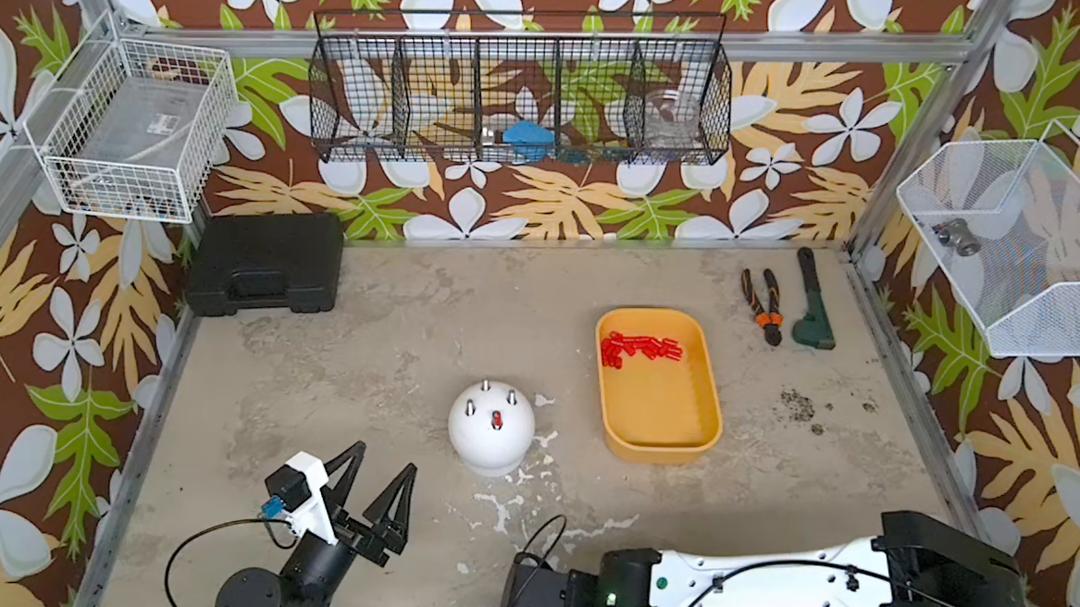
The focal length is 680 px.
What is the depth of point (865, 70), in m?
1.005
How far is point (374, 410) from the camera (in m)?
1.014
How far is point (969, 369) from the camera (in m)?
0.975
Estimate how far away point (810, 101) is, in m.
1.037
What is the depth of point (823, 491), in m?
0.938
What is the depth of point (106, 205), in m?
0.809
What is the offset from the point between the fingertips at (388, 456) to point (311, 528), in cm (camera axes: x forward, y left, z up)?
-7.4, 6.2, -5.4
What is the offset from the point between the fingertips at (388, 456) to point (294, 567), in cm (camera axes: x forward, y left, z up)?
-7.4, 7.8, -9.2
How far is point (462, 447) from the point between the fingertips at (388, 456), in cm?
18.7
